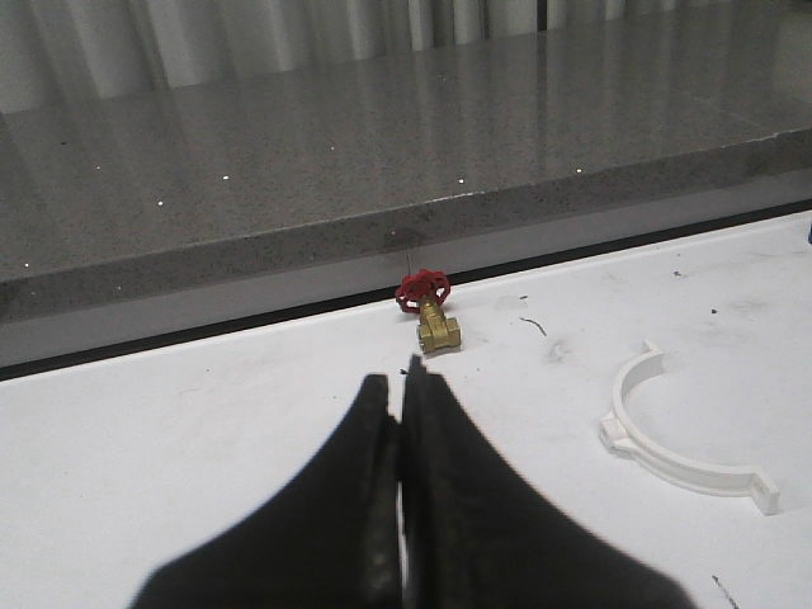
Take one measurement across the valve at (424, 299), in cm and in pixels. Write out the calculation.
Real span ≈ 7.2 cm
Edges: (418, 272), (435, 349)
Apparent span = sqrt((435 - 418)^2 + (349 - 272)^2) = 79 px
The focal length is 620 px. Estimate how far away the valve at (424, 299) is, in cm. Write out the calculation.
Depth = focal length * real span / apparent span = 620 * 7.2 / 79 = 56.5 cm
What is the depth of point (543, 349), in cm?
51.9
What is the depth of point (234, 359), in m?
0.555
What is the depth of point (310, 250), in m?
0.569
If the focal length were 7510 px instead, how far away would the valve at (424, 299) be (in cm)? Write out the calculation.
Depth = focal length * real span / apparent span = 7510 * 7.2 / 79 = 684.5 cm
